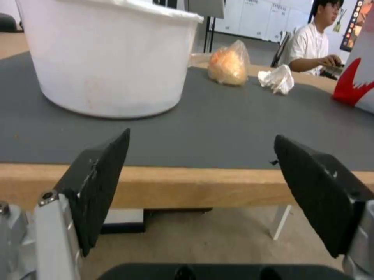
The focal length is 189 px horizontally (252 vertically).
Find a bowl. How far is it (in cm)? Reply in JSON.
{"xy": [107, 55], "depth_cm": 17.9}
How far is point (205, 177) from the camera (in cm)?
17.5
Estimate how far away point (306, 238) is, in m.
1.220
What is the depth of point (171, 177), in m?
0.167
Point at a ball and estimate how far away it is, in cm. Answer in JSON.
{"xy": [228, 67], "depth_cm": 41.8}
